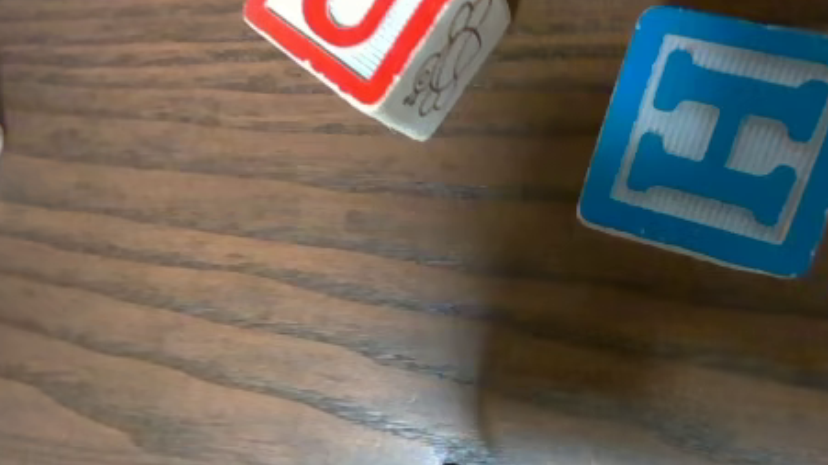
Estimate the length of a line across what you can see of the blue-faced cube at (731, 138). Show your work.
True size ≈ 3.0 cm
Edge pixels: (699, 257), (763, 27)
Size in the image = √((763 − 699)² + (257 − 27)²) = 239 px
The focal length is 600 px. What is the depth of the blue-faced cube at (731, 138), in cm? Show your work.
Distance from the camera = focal length × true size ÷ size in the image = 600 × 3.0 ÷ 239 = 7.5 cm
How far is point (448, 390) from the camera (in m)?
0.12
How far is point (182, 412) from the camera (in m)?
0.14
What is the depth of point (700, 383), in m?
0.11
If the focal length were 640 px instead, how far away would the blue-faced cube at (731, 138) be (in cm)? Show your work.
Distance from the camera = focal length × true size ÷ size in the image = 640 × 3.0 ÷ 239 = 8.0 cm
